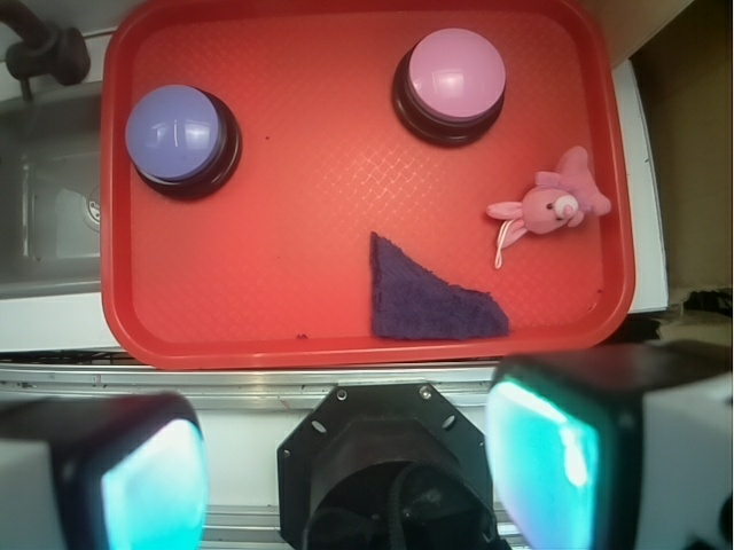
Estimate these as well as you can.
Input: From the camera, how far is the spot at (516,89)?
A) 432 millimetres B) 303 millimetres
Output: B
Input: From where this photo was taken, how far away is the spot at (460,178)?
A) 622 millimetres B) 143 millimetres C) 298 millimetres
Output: C
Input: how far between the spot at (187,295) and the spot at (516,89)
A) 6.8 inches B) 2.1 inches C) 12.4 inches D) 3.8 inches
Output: C
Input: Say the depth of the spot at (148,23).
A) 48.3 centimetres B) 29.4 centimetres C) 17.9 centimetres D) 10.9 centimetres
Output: B
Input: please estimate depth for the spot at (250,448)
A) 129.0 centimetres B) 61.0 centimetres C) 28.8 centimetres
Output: C
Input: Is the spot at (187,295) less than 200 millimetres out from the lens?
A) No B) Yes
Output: A
